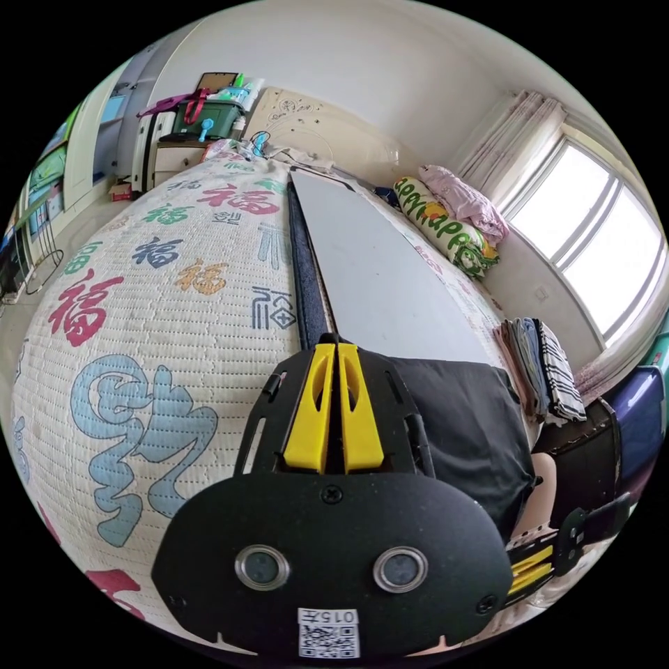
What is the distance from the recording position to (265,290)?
25.1cm

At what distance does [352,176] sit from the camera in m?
1.499

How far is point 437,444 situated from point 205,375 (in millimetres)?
269

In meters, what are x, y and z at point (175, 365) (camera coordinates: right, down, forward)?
(-0.157, 0.023, 0.152)

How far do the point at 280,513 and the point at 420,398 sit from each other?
0.218 meters

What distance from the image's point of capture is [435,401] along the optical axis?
0.229 meters

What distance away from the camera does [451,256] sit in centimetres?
112.8

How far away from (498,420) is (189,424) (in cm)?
46.4

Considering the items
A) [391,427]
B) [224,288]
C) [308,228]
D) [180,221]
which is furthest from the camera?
[308,228]

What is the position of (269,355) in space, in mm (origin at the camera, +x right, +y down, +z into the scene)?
(-73, 15, 205)

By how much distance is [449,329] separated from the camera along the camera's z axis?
16.43 inches

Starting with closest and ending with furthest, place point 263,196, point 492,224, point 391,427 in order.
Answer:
point 391,427
point 263,196
point 492,224

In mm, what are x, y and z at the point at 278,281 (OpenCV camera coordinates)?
(-85, -89, 271)

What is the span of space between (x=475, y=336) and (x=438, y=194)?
137.9cm

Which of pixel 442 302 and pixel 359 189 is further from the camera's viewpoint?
pixel 359 189

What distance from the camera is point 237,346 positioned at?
0.194m

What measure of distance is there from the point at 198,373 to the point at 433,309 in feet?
1.516

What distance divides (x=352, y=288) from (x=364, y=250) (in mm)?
187

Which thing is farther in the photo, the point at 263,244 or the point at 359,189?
the point at 359,189

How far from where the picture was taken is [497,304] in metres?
1.249

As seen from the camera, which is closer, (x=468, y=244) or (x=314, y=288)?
(x=314, y=288)

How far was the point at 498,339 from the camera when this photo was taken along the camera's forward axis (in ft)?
2.132

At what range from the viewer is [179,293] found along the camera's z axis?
0.189m
